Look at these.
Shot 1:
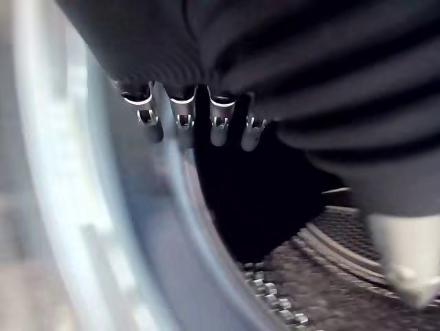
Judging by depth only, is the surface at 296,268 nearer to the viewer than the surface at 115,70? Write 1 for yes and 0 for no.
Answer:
0
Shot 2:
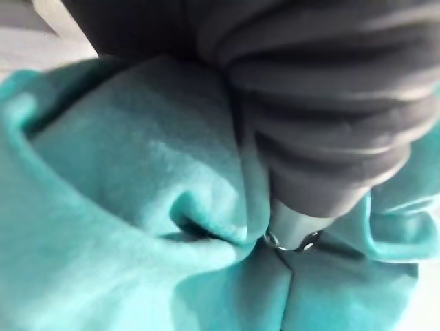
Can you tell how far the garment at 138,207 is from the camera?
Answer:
5.1 cm
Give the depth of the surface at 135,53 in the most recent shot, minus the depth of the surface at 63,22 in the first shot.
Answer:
-4.3 cm
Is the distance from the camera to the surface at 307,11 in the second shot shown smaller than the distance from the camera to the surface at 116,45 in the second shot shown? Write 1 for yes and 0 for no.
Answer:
1
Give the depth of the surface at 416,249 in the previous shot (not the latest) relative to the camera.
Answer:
6.1 cm
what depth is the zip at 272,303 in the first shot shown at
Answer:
11.4 cm
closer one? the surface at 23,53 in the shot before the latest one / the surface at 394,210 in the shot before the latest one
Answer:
The surface at 394,210 in the shot before the latest one
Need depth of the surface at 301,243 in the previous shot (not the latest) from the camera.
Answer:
13.1 cm
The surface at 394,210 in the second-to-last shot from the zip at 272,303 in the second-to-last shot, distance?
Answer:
8.5 cm
